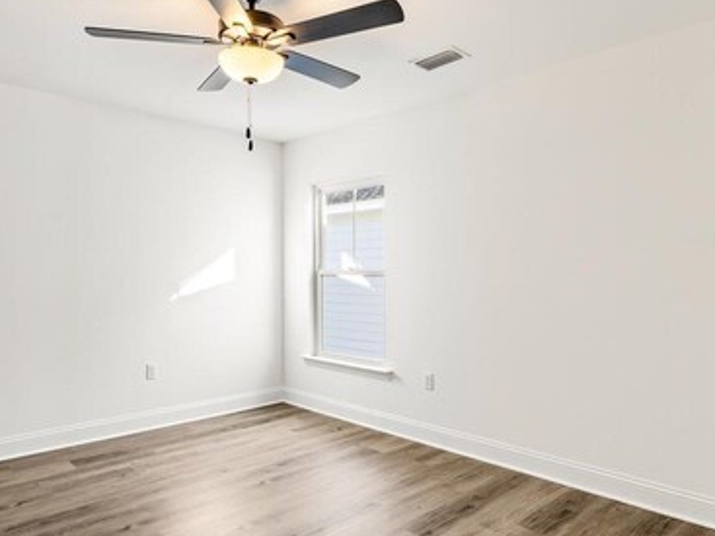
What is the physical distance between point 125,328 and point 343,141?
2418 mm

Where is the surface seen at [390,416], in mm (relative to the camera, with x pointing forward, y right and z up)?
(4256, 247, -1190)

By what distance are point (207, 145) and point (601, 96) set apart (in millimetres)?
3083

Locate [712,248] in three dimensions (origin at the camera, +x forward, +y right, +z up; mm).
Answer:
(2849, 1796, 97)

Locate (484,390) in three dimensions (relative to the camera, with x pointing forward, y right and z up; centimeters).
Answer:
(371, 85, -85)

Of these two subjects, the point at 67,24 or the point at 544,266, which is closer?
the point at 67,24

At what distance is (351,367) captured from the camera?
14.9ft

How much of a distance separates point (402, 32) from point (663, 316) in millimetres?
2086

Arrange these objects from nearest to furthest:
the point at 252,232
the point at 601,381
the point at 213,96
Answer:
the point at 601,381 < the point at 213,96 < the point at 252,232

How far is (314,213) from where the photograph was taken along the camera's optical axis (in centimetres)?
501

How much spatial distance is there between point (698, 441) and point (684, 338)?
1.74 feet

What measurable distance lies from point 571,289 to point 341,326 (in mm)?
2119

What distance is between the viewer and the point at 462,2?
2601mm

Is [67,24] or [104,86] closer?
[67,24]

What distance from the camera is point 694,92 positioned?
290cm

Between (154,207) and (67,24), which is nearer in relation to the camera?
(67,24)

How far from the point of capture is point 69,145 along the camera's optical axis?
12.4 ft

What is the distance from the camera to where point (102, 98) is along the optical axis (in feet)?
12.5

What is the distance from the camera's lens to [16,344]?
3516 millimetres

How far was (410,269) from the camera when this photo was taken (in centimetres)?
418

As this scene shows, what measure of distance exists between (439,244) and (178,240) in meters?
2.19

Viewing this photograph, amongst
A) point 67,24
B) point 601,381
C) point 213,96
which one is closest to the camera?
point 67,24

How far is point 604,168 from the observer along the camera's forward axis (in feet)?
10.5
